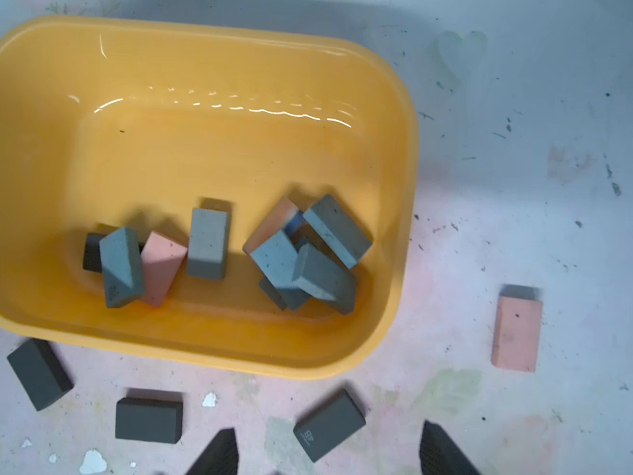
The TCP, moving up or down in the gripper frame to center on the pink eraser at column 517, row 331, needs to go 5.1cm down.
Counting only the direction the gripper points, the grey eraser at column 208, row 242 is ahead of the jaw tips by 13.9cm.
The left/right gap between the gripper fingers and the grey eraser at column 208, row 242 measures 7.8cm to the left.
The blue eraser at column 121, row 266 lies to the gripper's left.
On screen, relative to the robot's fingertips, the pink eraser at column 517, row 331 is higher.
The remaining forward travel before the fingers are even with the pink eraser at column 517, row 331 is 10.9cm.
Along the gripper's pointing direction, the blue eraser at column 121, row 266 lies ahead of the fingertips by 11.8cm.
